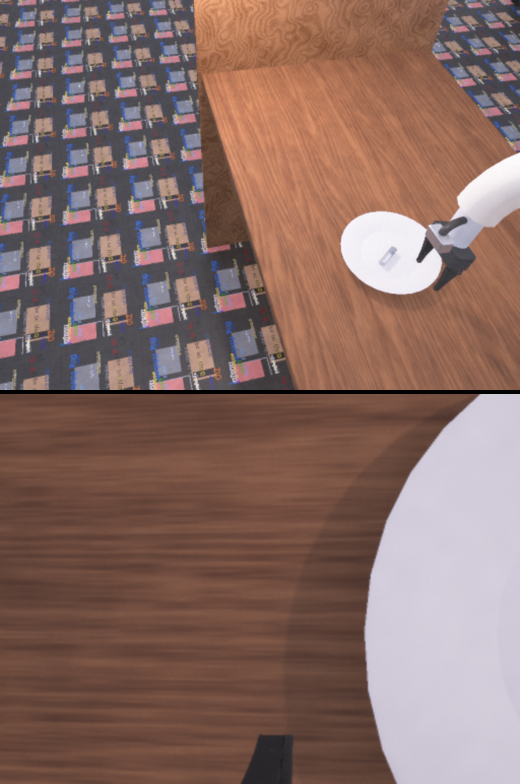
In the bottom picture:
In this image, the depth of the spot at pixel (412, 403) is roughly 7.1 inches.
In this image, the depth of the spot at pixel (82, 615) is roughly 7.9 inches.
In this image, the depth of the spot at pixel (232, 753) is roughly 7.3 inches.
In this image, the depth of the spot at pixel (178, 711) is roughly 7.5 inches.
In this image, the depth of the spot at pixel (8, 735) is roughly 8.0 inches.
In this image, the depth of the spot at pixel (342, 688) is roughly 7.1 inches.
